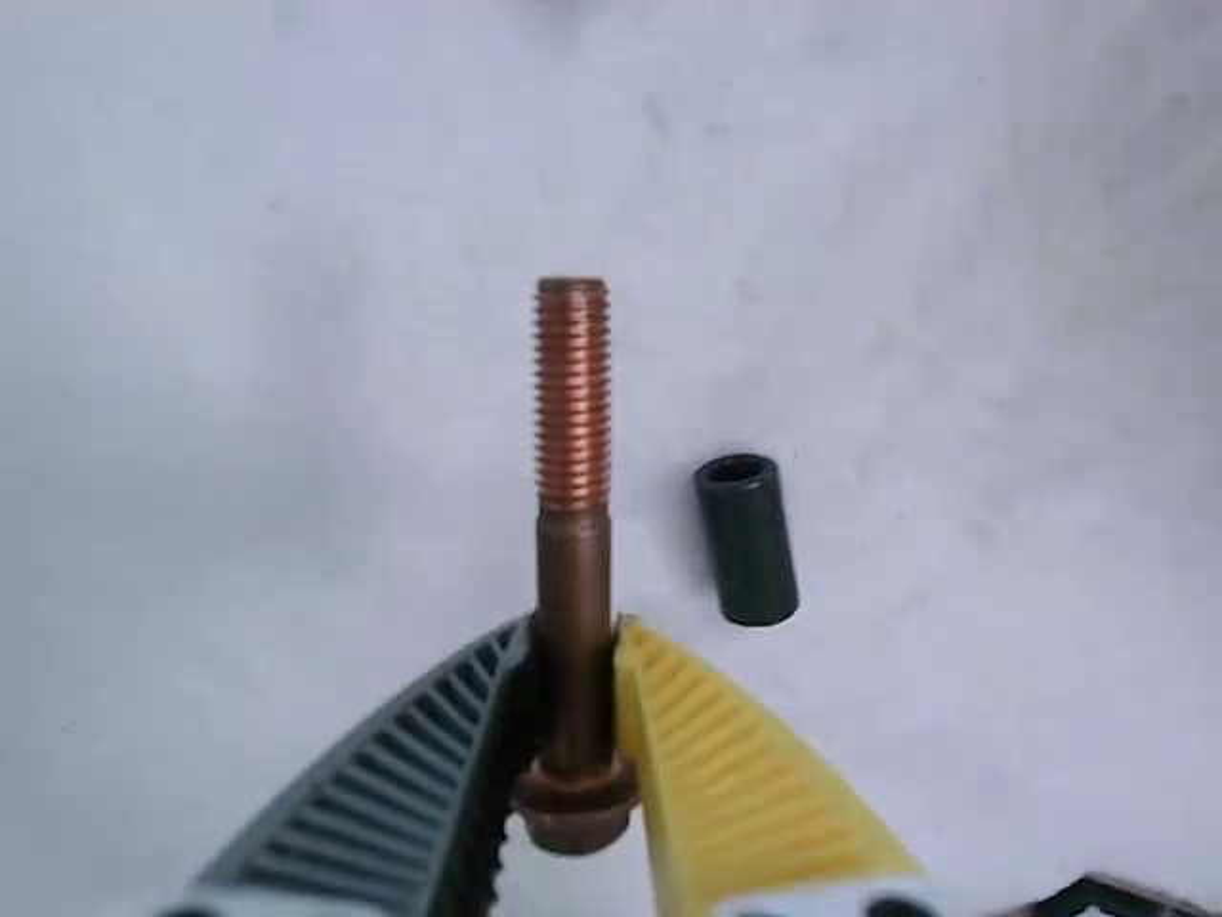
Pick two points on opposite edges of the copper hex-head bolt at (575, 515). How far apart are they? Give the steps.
True size ≈ 7.9 cm
Edges: (575, 279), (575, 854)
Size in the image = 854 − 279 = 575 px
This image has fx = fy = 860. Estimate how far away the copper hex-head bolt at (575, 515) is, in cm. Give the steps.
Depth = focal length × true size / size in the image = 860 × 7.9 / 575 = 11.8 cm
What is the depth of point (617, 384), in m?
0.18
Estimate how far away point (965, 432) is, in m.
0.19
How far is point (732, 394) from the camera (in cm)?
18.3
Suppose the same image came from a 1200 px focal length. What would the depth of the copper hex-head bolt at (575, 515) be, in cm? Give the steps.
Depth = focal length × true size / size in the image = 1200 × 7.9 / 575 = 16.5 cm
